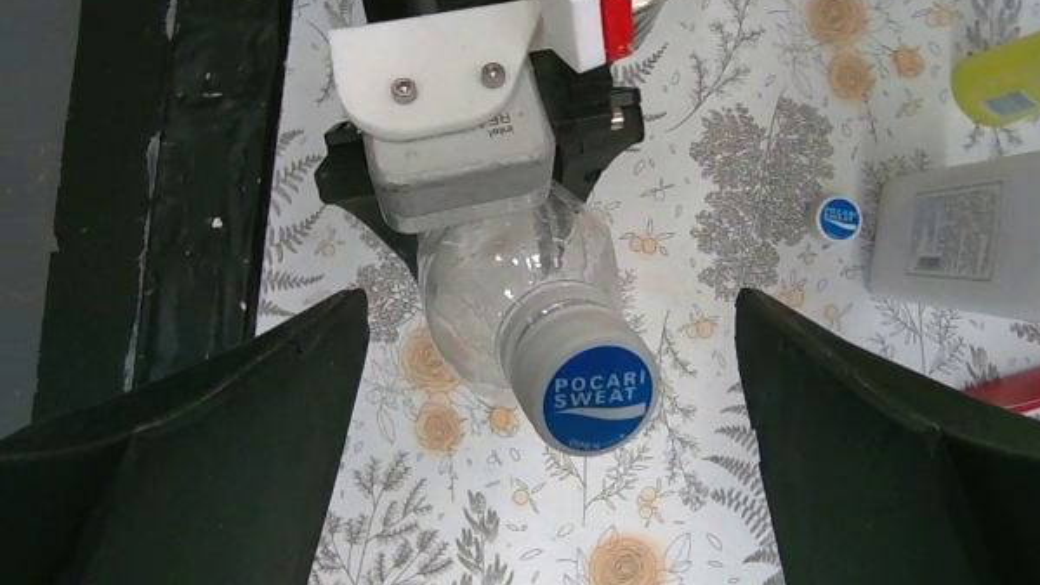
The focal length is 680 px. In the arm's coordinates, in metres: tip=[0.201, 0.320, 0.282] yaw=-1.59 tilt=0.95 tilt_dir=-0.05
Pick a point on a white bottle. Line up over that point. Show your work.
White bottle: at (1004, 236)
Spot straight below the gripper: (549, 307)
Offset right in the image ≈ 0.209 m
Offset up in the image ≈ 0.025 m
Image right, in the arm's axes = (cos(yaw), sin(yaw)) = (cos(-1.59), sin(-1.59)) = (-0.019, -1.000)
Image up, in the arm's axes = (-sin(yaw), cos(yaw)) = (1.000, -0.019)
Move = offset right · image right + offset up · image up = 0.209 · (-0.019, -1.000) + 0.025 · (1.000, -0.019) = (0.021, -0.209) m
Target = tip + move = (0.201, 0.320) + (0.021, -0.209) = (0.222, 0.111) m
Length of the move = √(0.021² + (-0.209)²) = 0.210 m
Lined up before the move (within 0.02 m)? 0.210 ≥ 0.02, so no
